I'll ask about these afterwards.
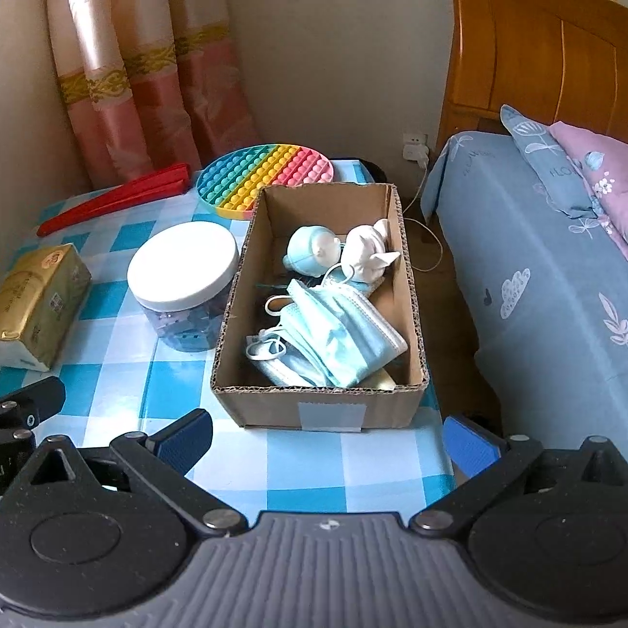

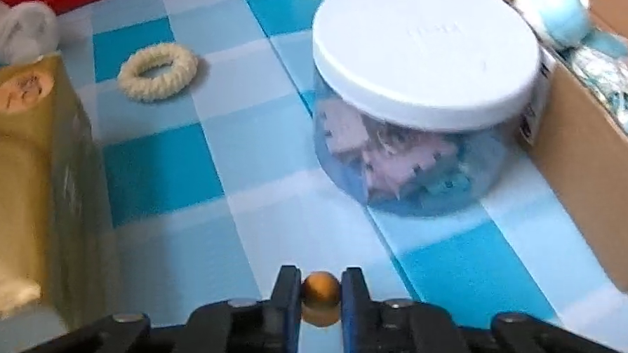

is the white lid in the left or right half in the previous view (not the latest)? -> left
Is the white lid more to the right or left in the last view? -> right
